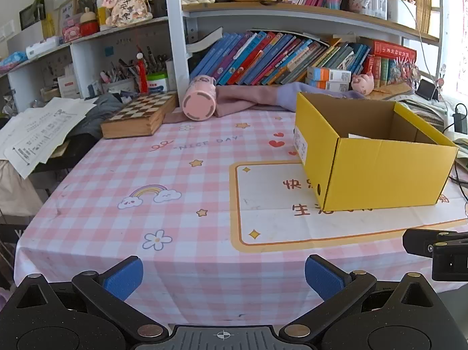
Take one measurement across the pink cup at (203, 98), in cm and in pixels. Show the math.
Physical size: about 8.2 cm
Edges: (183, 98), (216, 98)
Size in the image = 216 - 183 = 33 px
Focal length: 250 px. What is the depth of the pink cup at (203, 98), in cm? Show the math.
Distance from the camera = focal length * physical size / size in the image = 250 * 8.2 / 33 = 62.1 cm
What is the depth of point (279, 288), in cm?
30.5
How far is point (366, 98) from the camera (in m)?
0.688
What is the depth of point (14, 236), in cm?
86.9
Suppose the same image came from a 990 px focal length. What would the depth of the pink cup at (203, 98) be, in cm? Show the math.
Distance from the camera = focal length * physical size / size in the image = 990 * 8.2 / 33 = 246.0 cm
